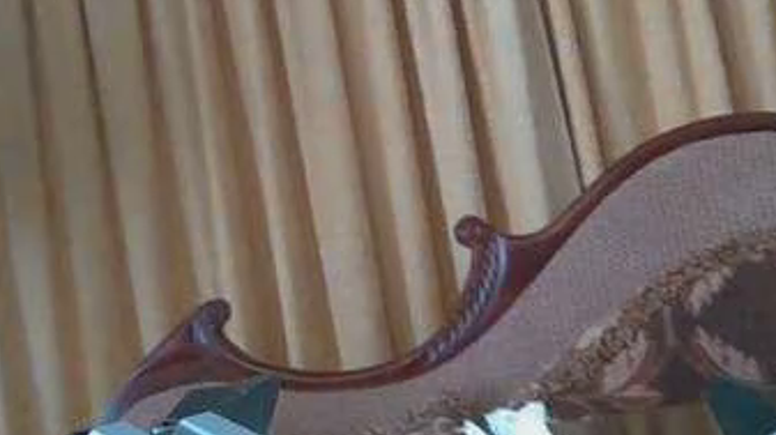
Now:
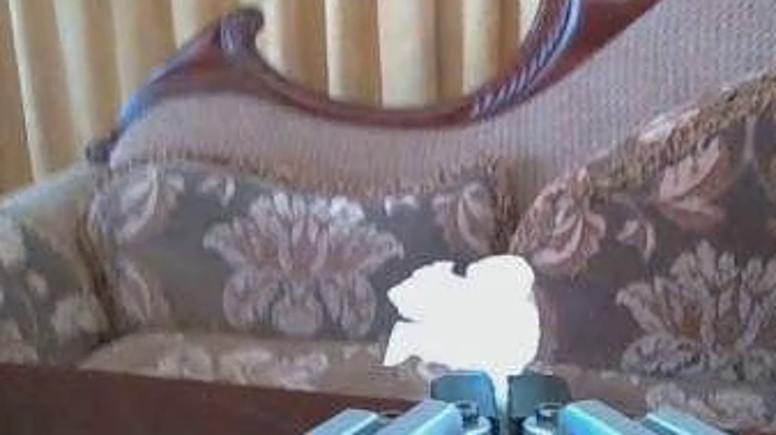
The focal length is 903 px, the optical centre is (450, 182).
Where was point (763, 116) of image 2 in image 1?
[675, 304]
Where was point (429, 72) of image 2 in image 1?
[383, 342]
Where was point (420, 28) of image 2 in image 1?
[370, 306]
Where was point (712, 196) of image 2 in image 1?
[649, 381]
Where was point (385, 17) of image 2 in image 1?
[337, 302]
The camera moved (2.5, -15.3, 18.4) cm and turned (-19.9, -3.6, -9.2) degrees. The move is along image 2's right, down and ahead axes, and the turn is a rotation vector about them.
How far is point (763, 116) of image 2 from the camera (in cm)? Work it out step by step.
Match in image 1: (675, 304)
Lens distortion: small
Corrected for the turn = (675, 304) rotated by (19.9, 3.6, 9.2) degrees = (741, 28)
Parallax in y = 28 - 116 = -88 px
Pixels from centre = 28 - 182 = -154 px
Depth = (focal length * move down - pixels from centre * move ahead) / parallax = (903 * (-15.3) - (-154) * 18.4) / (-88) = (-13815.9 - (-2833.6)) / (-88) = -10982.3 / (-88) = 124.8 cm
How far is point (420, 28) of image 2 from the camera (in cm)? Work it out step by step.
Match in image 1: (370, 306)
Lens distortion: small
Corrected for the turn = (370, 306) rotated by (19.9, 3.6, 9.2) degrees = (433, -20)
Parallax in y = -20 - 28 = -48 px
Pixels from centre = -20 - 182 = -202 px
Depth = (focal length * move down - pixels from centre * move ahead) / parallax = (903 * (-15.3) - (-202) * 18.4) / (-48) = (-13815.9 - (-3716.8)) / (-48) = -10099.1 / (-48) = 210.4 cm
